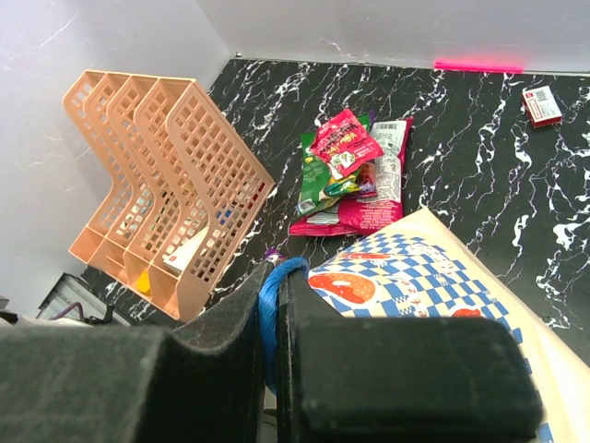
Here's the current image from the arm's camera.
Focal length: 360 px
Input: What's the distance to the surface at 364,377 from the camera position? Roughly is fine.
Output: The depth is 3 centimetres.
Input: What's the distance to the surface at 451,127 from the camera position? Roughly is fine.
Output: The depth is 63 centimetres.
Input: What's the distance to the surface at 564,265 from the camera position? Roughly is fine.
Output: The depth is 47 centimetres.
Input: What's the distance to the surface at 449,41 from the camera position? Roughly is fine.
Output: The depth is 67 centimetres.
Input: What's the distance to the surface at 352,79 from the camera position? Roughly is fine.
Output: The depth is 79 centimetres.
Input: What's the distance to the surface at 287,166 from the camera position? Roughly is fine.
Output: The depth is 74 centimetres.
